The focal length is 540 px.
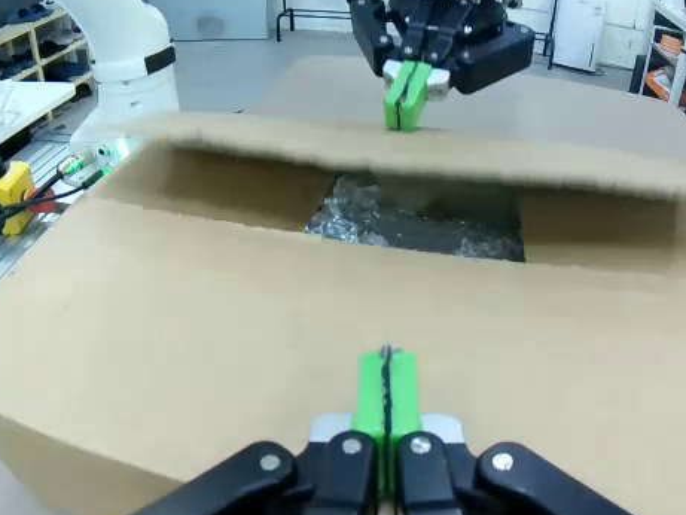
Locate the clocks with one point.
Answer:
[405,218]

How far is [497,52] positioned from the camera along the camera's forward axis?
0.291 m

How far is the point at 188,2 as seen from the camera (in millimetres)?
3674

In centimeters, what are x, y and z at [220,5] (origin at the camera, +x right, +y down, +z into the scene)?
(-94.6, -191.6, 367.0)

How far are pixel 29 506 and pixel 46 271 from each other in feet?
0.430

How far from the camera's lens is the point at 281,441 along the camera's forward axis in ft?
0.503

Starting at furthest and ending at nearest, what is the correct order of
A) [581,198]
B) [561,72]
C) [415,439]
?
[561,72] → [581,198] → [415,439]

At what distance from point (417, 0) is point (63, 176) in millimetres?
552

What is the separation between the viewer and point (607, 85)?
10.635 ft

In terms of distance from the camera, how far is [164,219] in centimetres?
24.2

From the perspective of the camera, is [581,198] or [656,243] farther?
[581,198]

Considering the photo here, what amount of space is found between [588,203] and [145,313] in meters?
0.223

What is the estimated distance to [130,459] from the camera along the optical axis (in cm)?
14.6

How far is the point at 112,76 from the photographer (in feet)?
2.017

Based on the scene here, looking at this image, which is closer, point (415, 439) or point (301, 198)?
point (415, 439)

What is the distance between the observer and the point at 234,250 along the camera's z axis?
22.5 cm

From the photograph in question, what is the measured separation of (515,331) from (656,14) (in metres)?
3.766

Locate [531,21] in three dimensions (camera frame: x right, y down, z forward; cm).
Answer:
(142.1, -177.0, 355.0)
